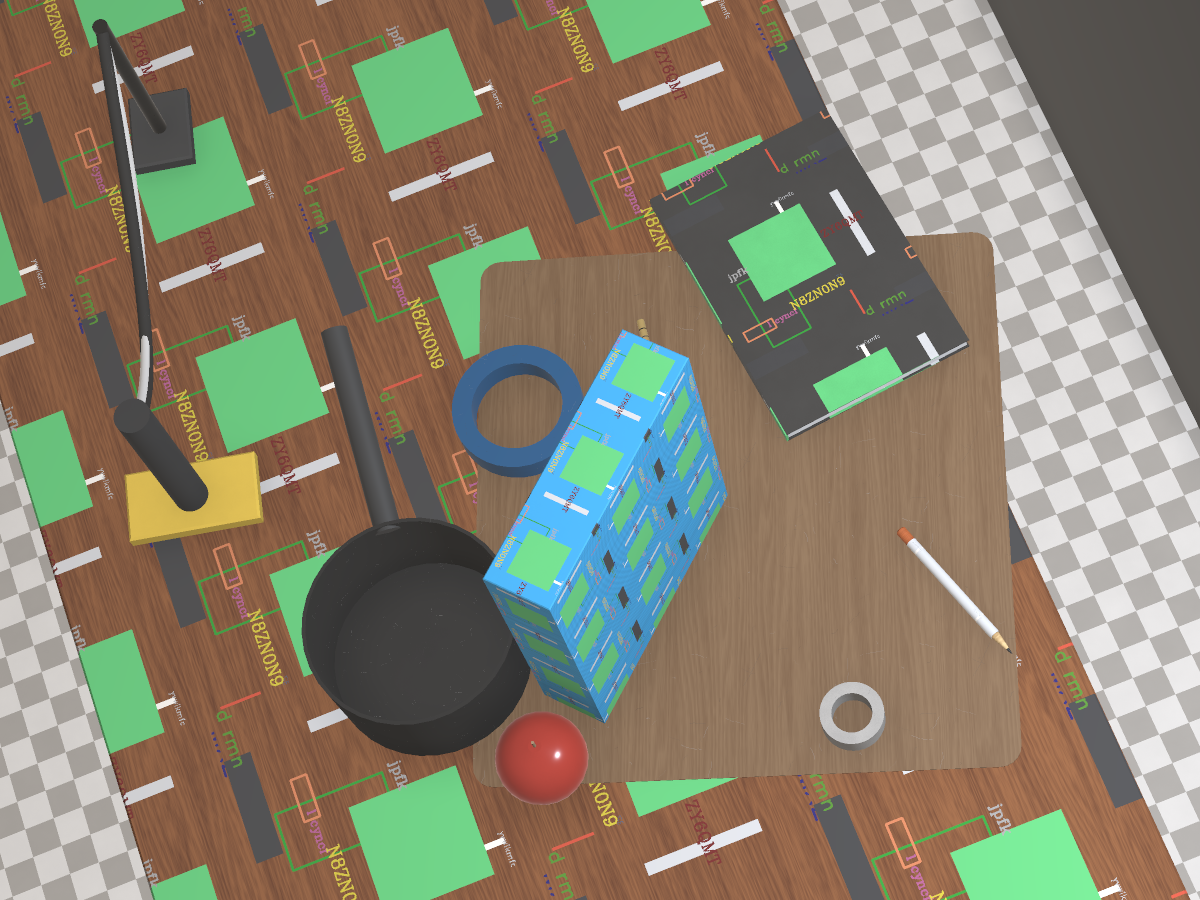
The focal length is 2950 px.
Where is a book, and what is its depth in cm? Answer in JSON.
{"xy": [808, 274], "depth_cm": 244.5}
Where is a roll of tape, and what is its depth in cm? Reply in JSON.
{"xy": [495, 373], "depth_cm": 244.7}
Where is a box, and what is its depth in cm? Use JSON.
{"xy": [610, 527], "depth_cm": 213.4}
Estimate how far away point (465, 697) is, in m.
2.36
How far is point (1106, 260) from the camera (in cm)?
310.8
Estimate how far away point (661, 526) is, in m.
2.25
